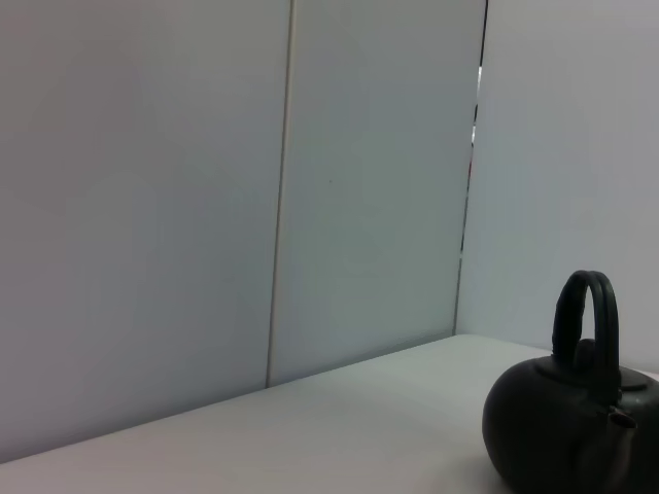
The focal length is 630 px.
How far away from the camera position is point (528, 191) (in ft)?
2.901

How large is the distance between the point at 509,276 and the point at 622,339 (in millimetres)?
166

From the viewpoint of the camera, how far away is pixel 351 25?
669 mm

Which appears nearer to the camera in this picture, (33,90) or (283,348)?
(33,90)

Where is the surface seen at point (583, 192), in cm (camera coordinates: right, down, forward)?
(34.7, -7.5, 84.1)

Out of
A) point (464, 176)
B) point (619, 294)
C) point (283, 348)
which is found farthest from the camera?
point (464, 176)

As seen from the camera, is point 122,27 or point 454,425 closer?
point 122,27

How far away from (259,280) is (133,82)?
0.219 m

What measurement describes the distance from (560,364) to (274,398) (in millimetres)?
277

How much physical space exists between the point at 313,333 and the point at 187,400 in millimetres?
171

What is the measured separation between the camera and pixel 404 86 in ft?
2.498

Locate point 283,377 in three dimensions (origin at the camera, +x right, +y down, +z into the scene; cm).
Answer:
(-4.0, 13.3, 65.1)

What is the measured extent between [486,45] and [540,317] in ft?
1.303

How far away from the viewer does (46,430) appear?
459 mm

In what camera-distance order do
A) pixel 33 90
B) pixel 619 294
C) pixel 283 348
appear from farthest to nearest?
pixel 619 294
pixel 283 348
pixel 33 90

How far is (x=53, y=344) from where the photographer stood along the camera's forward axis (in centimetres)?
45.4

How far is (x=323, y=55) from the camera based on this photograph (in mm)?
640

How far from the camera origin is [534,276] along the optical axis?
88.4 cm

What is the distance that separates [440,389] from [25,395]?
0.402 metres

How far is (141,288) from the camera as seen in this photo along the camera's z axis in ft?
1.655

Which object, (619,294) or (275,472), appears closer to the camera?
(275,472)

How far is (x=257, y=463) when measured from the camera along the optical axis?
0.458m

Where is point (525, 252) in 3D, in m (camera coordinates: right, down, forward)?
(0.287, 0.004, 0.890)
